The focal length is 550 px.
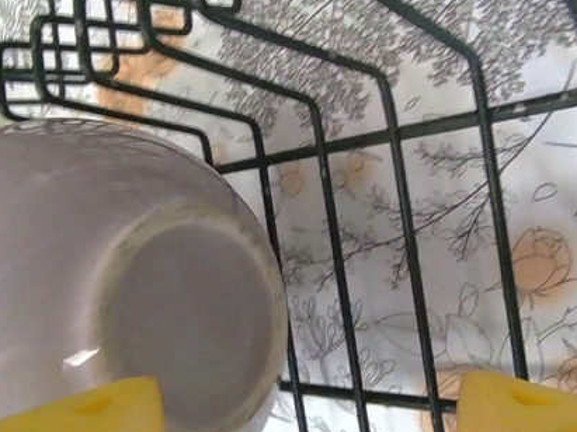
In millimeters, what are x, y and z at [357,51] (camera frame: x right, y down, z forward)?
(23, -56, 183)

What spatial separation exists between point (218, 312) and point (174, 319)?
0.034 ft

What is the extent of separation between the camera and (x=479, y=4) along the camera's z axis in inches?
6.07

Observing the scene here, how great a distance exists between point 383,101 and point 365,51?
19 mm

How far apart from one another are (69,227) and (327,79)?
114 millimetres

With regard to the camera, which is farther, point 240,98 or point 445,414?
point 240,98

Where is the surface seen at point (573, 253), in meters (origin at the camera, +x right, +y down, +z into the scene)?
(0.077, 0.010, 0.146)

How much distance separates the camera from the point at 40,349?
10.2 centimetres

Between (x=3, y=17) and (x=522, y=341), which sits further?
(x=3, y=17)

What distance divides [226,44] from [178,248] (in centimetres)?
13.3

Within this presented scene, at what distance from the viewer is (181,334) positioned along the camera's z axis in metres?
0.115

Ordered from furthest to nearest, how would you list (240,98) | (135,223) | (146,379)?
(240,98) → (135,223) → (146,379)

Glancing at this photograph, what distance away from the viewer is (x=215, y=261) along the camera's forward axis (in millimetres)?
122

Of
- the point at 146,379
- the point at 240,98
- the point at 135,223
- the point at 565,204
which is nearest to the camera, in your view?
the point at 146,379

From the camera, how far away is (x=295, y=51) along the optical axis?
19.9 cm

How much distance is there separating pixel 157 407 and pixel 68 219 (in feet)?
0.135

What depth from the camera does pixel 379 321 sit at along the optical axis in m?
0.191

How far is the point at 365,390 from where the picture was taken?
19.9 cm

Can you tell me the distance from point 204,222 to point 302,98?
95 mm

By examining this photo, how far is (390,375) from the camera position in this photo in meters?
0.191

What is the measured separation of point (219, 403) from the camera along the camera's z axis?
4.69 inches

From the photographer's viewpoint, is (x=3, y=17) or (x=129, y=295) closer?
(x=129, y=295)

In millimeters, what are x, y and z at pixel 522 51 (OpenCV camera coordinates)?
(65, -46, 148)
